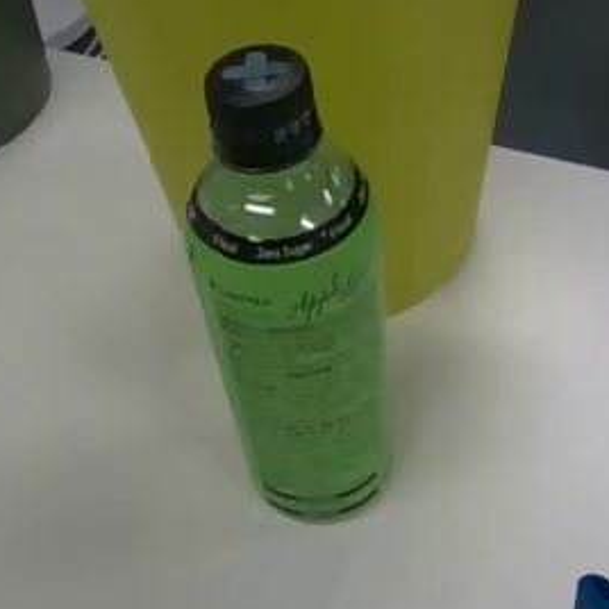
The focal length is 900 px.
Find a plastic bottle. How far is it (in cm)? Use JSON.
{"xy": [294, 348], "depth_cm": 28.7}
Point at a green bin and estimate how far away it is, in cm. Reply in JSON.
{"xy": [167, 7], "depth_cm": 30.7}
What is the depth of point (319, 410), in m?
0.32
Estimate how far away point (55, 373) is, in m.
0.46
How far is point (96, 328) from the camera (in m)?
0.47
